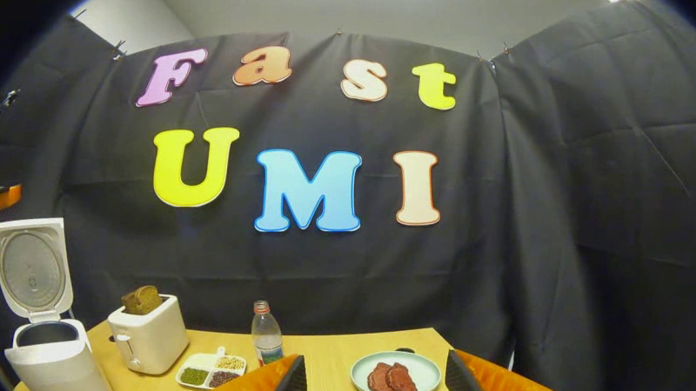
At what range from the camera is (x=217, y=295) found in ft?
2.727

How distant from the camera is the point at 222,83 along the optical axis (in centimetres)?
92.9

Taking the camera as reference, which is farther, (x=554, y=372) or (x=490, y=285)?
(x=490, y=285)

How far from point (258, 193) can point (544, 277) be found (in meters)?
0.982

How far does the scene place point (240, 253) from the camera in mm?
864

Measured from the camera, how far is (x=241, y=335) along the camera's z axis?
0.684m

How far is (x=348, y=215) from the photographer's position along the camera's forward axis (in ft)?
2.997

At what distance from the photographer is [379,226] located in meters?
0.916

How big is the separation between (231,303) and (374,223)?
58.5 centimetres

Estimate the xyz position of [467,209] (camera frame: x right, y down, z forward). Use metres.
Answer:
(0.431, 0.049, 0.945)

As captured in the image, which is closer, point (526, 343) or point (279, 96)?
point (526, 343)

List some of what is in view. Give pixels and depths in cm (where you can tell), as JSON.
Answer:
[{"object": "open cooker", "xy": [58, 367]}, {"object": "plate", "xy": [396, 375], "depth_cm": 46.1}]

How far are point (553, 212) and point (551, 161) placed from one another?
0.202 metres

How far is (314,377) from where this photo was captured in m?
0.488

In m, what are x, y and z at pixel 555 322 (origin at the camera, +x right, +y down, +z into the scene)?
(0.649, 0.424, 0.605)

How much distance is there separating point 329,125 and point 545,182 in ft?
2.516

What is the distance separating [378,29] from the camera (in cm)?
124.4
